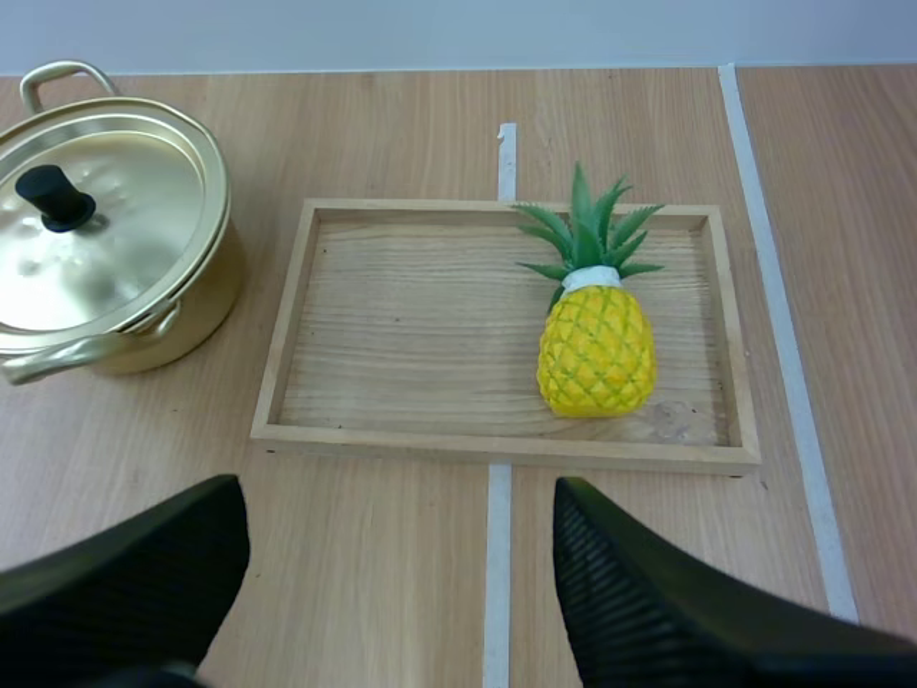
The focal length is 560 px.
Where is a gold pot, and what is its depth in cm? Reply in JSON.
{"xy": [122, 251], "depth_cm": 28.7}
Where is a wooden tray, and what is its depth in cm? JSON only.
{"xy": [403, 354], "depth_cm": 32.3}
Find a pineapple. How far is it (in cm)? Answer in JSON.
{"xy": [596, 359], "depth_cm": 25.4}
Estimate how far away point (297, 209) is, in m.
0.383
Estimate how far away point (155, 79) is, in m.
0.448
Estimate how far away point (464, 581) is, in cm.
27.8
